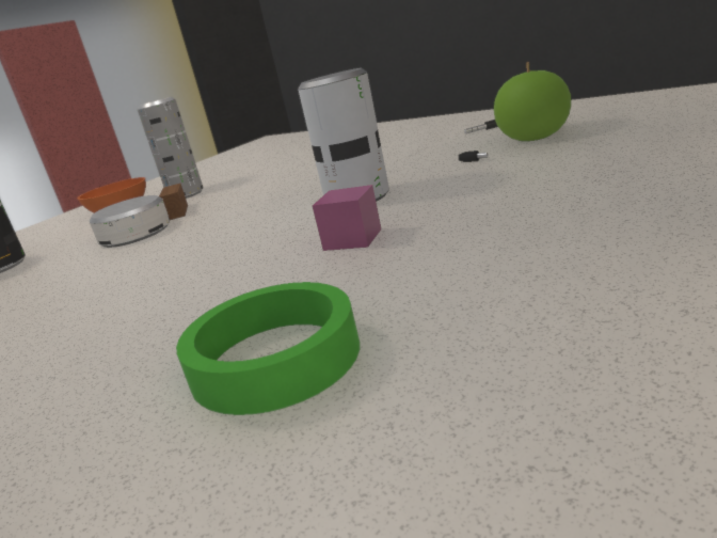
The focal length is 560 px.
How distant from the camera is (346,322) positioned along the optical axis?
27.9cm

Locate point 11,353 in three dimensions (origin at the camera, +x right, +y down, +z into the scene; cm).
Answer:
(-25.1, 6.1, 38.7)

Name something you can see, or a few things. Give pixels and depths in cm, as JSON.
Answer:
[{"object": "block", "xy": [347, 218], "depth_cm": 43.1}, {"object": "bowl", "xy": [114, 196], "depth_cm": 73.8}, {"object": "can", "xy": [129, 221], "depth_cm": 59.2}]

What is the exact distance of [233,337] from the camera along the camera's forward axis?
0.328 meters

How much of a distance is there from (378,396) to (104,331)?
0.234 m

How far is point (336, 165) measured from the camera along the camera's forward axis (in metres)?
0.526

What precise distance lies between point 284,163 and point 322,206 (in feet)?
1.434

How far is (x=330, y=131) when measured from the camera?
1.685 ft

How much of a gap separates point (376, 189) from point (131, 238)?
27.5 cm

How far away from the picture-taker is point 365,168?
529 millimetres

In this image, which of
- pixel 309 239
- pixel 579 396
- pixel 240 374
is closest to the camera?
pixel 579 396

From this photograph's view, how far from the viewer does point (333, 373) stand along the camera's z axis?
0.887 feet

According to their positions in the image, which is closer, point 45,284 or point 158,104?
point 45,284

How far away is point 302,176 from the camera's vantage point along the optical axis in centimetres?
73.2

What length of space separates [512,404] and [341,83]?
1.154 ft

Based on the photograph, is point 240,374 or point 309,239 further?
point 309,239

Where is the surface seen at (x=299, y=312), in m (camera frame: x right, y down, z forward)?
(-0.036, 0.026, 0.333)

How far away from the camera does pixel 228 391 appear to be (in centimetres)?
25.8
